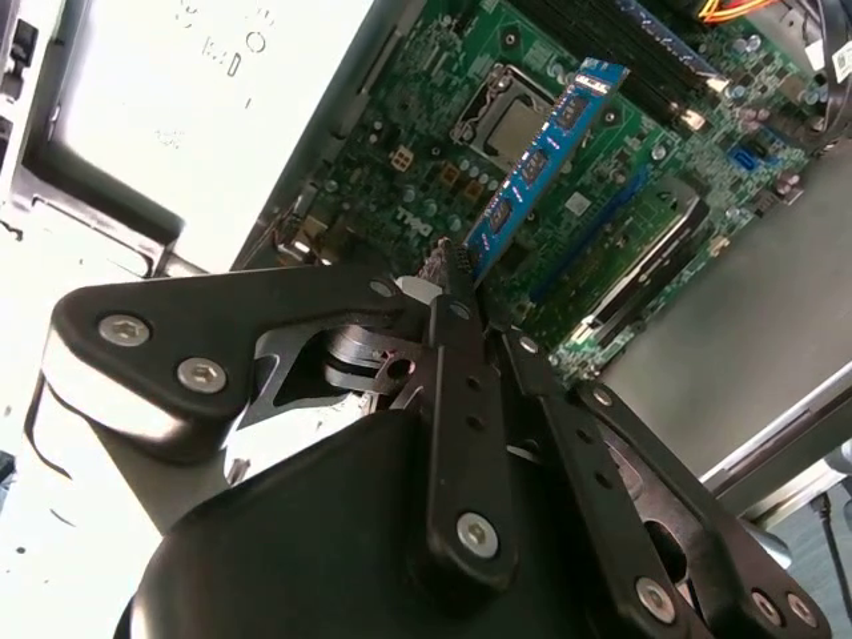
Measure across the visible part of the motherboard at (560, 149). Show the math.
True size ~ 24.4 cm
Edges: (392, 59), (731, 241)
Apparent size = sqrt((731 - 392)**2 + (241 - 59)**2) = 385 px
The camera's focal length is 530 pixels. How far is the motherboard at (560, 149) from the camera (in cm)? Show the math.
Distance = focal length * true size / apparent size = 530 * 24.4 / 385 = 33.6 cm
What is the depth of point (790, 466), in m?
0.235
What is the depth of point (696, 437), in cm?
29.7
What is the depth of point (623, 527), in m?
0.079
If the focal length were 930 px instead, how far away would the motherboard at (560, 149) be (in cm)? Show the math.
Distance = focal length * true size / apparent size = 930 * 24.4 / 385 = 58.9 cm
